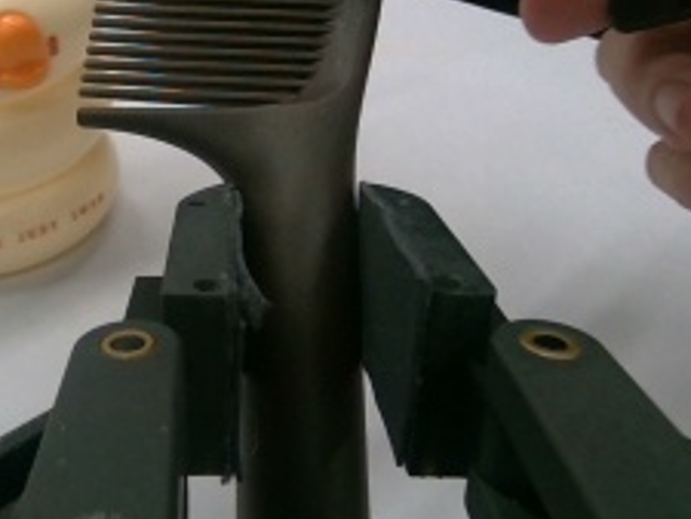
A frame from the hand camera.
> the camera and the spot at (188, 41) more than 4 centimeters apart?
Yes
> Estimate the camera's range to the spot at (265, 90).
About 9.5 centimeters
> From where the camera sits, does the spot at (69, 26) lie nearer than the spot at (238, 99)?
No
> Checking: how far is the spot at (56, 59) from my camera right now?
About 18.3 centimeters
> Judging from the image, how far is the spot at (216, 376) from the spot at (56, 59)?
About 15.0 centimeters
> At what distance from the camera does the spot at (268, 397) appear?
About 8.7 centimeters
> Find the depth of the spot at (216, 376).
About 7.1 centimeters
> what is distance between the spot at (188, 41) and the spot at (238, 99)
About 1.2 centimeters
